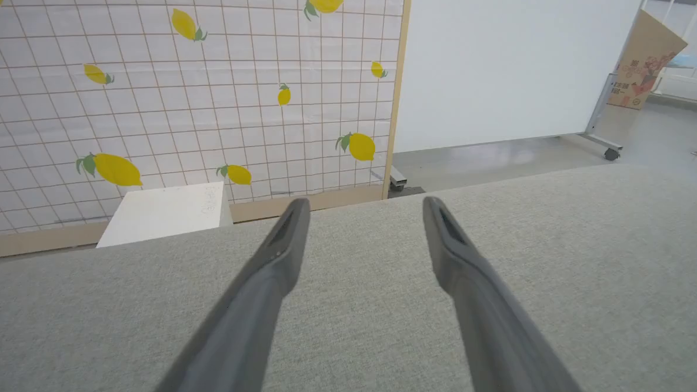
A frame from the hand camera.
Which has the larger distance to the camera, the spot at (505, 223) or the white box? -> The white box
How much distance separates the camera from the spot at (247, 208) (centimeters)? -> 81.8 cm
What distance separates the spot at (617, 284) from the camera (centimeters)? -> 22.0 cm
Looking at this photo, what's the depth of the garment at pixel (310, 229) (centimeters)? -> I can't spot any garment.
